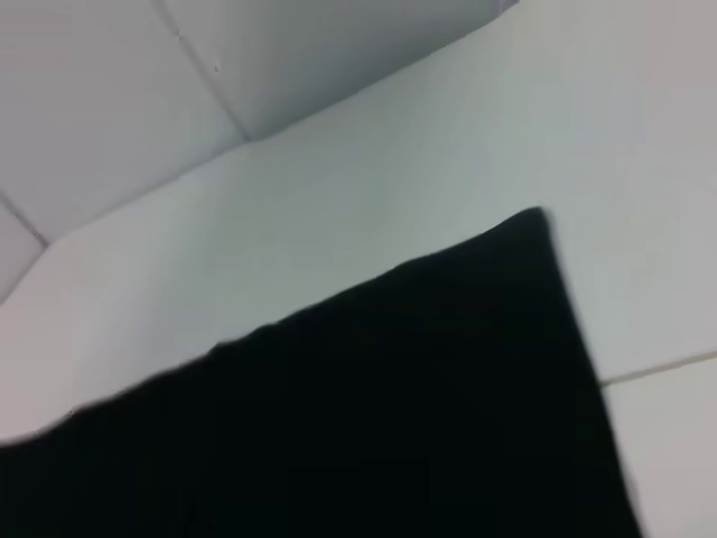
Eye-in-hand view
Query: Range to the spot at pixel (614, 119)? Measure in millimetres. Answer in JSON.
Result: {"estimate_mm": 489}
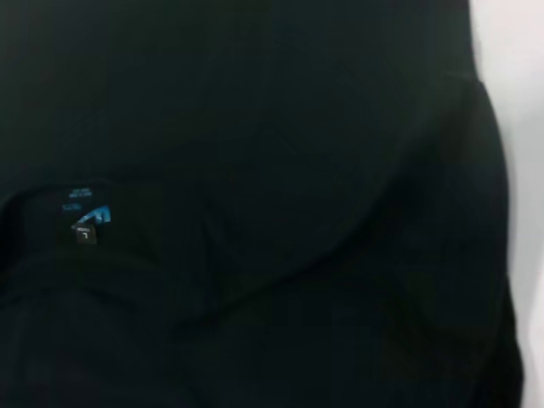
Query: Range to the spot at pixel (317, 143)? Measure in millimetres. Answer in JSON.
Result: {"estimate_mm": 293}
